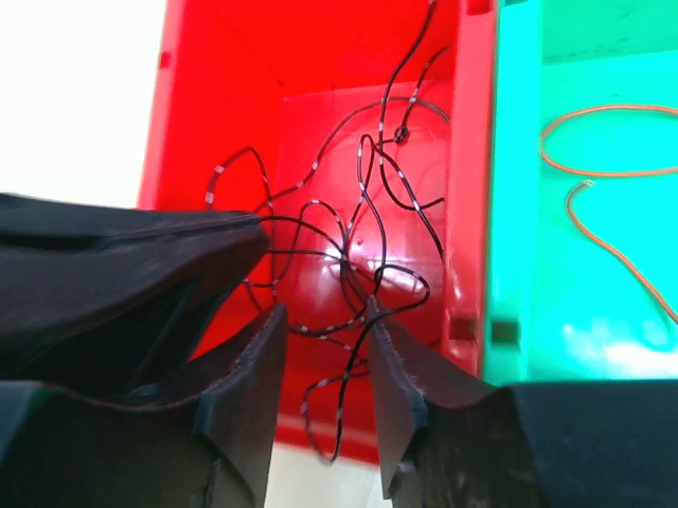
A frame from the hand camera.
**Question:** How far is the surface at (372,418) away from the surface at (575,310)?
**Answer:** 9.1 centimeters

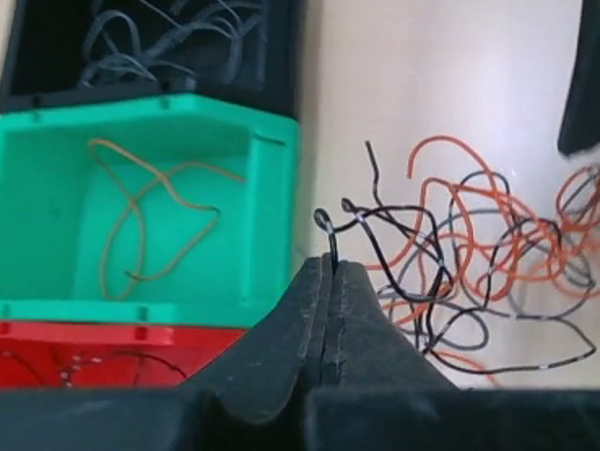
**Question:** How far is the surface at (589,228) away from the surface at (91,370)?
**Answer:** 31.8 centimeters

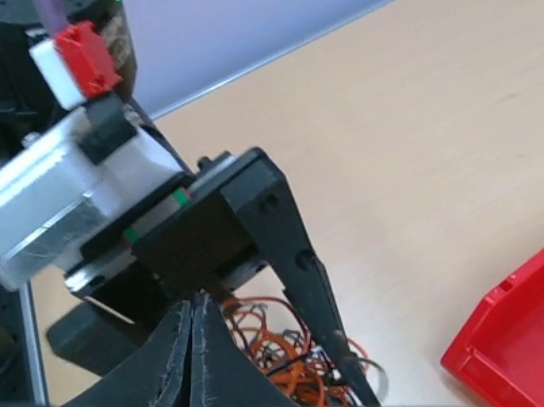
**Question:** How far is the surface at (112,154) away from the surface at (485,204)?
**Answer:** 42.7 centimeters

